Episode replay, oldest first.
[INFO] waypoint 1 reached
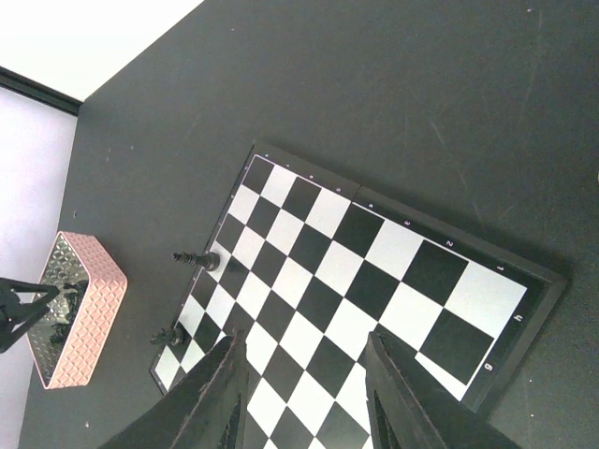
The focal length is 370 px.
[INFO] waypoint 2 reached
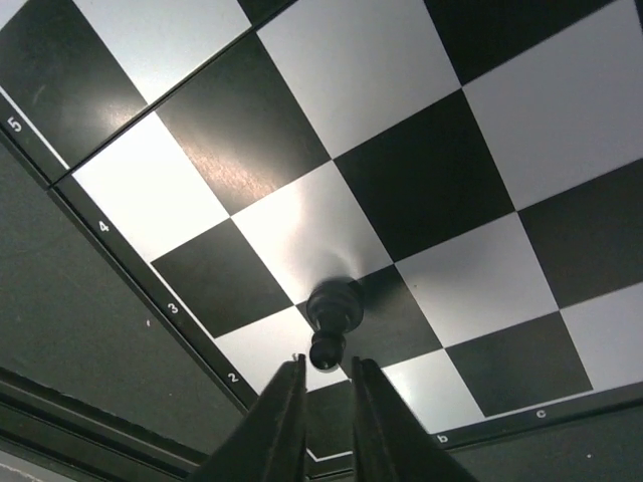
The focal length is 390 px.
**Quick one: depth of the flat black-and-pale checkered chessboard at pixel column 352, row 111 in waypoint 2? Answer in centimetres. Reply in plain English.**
The photo places the flat black-and-pale checkered chessboard at pixel column 352, row 111 in waypoint 2 at a depth of 8.7 cm.

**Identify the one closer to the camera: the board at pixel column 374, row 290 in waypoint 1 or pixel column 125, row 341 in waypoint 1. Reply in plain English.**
Of pixel column 125, row 341 in waypoint 1 and the board at pixel column 374, row 290 in waypoint 1, the one nearer the lens is the board at pixel column 374, row 290 in waypoint 1.

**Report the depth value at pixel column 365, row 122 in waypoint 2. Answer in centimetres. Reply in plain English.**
In camera coordinates, pixel column 365, row 122 in waypoint 2 has a depth of 8.7 cm.

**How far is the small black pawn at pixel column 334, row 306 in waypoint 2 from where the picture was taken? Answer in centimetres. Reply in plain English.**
In camera coordinates, the small black pawn at pixel column 334, row 306 in waypoint 2 has a depth of 10.5 cm.

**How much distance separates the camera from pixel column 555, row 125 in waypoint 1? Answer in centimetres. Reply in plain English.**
Relative to the camera, pixel column 555, row 125 in waypoint 1 sits at a depth of 21.6 cm.

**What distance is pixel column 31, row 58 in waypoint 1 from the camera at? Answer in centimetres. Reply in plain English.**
From where the picture was taken, pixel column 31, row 58 in waypoint 1 is about 70.8 cm away.

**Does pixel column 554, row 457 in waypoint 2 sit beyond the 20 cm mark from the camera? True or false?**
false

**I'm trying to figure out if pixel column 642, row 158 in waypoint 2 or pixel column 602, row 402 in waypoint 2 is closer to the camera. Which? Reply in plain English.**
Checking pixel column 642, row 158 in waypoint 2 against pixel column 602, row 402 in waypoint 2, the one with less depth is pixel column 642, row 158 in waypoint 2.

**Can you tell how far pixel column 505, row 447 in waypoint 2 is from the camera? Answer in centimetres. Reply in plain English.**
The camera sees pixel column 505, row 447 in waypoint 2 at a depth of 14.5 cm.

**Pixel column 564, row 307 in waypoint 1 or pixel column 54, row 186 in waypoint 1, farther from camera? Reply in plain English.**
Comparing pixel column 564, row 307 in waypoint 1 with pixel column 54, row 186 in waypoint 1, the object at greater depth is pixel column 54, row 186 in waypoint 1.

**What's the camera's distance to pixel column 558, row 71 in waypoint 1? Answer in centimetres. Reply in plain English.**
Seen from the camera, pixel column 558, row 71 in waypoint 1 lies at a depth of 22.1 cm.

